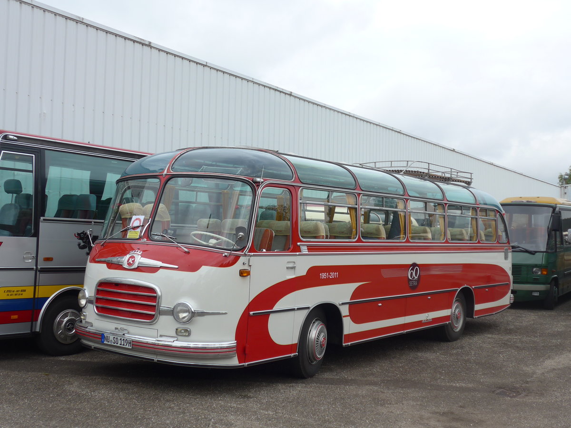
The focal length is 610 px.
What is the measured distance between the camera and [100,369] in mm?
7539

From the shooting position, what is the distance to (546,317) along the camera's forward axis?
1372 cm

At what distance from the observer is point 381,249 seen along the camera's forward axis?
8875 millimetres

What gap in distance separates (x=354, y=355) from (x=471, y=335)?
341 cm

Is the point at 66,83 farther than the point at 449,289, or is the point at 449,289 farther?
the point at 66,83

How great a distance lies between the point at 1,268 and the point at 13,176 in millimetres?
1199

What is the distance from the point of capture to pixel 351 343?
8.20 metres

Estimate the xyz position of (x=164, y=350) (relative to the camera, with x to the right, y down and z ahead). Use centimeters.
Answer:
(-124, 140, 621)

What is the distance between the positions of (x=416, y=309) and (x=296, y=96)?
10.9 metres

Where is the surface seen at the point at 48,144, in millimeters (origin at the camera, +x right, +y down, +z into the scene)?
(-3280, -966, 8391)

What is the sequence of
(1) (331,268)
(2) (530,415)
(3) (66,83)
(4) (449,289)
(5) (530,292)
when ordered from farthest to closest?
(5) (530,292) → (3) (66,83) → (4) (449,289) → (1) (331,268) → (2) (530,415)

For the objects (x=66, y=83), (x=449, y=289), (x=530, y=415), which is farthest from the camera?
(x=66, y=83)

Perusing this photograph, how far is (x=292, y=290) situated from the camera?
7176mm

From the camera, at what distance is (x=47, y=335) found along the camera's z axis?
8.18 m

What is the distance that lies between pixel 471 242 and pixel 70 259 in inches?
280

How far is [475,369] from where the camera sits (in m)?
8.45

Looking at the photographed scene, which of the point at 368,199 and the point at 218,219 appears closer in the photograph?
the point at 218,219

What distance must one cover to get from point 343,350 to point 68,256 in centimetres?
437

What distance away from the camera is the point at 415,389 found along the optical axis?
7.20 m

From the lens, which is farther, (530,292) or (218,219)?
(530,292)

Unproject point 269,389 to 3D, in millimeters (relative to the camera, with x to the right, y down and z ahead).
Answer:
(-187, 1994, 6887)

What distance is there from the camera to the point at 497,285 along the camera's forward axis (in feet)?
39.7

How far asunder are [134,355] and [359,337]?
3250 mm
